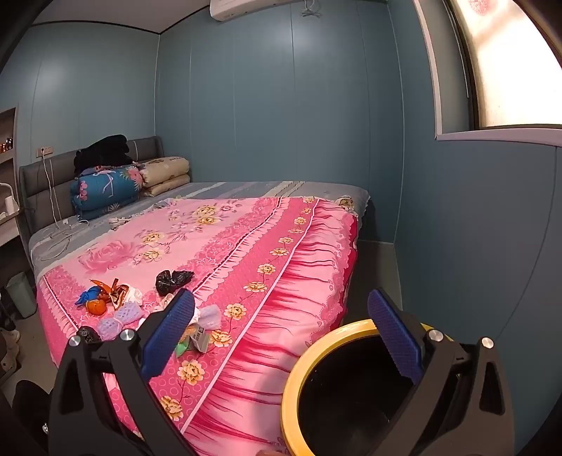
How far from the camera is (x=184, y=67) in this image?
1.76 meters

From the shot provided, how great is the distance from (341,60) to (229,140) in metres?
1.25

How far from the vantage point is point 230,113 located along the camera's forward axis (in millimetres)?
1795

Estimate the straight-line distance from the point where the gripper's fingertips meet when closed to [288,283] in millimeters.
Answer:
402

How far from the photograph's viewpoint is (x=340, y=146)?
1.57 meters

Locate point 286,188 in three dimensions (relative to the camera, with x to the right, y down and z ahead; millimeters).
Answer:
(29, -297, 1583)

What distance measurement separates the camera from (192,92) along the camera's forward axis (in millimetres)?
1843

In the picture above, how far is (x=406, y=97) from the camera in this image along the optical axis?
1110 millimetres

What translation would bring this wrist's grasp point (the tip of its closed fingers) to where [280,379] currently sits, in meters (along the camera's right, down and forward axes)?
(-0.005, 0.200, 0.151)

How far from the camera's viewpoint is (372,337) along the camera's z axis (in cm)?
28.7

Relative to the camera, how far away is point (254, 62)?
1.52 meters

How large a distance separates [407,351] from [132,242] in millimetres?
1006

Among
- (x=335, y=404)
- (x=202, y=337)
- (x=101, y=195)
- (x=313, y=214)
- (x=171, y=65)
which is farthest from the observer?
(x=171, y=65)

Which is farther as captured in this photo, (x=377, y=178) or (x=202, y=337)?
(x=377, y=178)

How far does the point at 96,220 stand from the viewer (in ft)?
3.82

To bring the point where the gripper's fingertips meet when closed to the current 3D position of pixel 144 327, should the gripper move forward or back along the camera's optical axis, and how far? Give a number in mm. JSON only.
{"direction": "back", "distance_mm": 58}

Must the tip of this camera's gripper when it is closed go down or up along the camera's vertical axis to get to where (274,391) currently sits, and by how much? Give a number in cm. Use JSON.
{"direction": "down", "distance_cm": 21.0}

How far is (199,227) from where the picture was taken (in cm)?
89.2

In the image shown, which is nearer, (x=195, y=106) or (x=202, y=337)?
(x=202, y=337)

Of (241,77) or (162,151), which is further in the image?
(162,151)

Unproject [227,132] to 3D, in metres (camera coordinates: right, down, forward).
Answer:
(-0.534, -0.915, 1.881)

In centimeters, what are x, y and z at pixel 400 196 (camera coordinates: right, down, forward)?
(93.0, -25.1, 151.9)

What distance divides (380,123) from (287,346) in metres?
1.61

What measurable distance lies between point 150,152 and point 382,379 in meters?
2.81

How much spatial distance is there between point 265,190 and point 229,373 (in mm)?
1369

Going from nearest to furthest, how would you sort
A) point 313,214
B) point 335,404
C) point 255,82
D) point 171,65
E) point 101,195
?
1. point 335,404
2. point 313,214
3. point 101,195
4. point 255,82
5. point 171,65

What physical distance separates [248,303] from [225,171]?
1816mm
